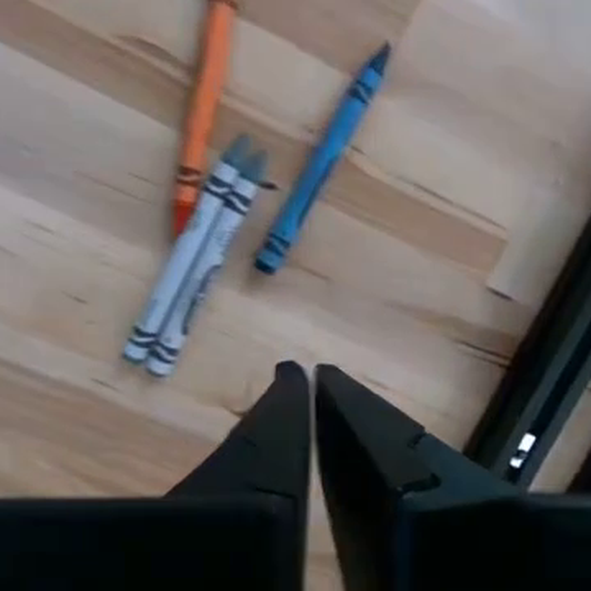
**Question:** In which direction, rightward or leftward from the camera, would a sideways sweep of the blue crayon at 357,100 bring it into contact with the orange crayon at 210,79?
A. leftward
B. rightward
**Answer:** A. leftward

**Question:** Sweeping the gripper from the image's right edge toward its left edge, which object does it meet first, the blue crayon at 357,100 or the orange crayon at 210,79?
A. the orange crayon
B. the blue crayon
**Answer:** B. the blue crayon

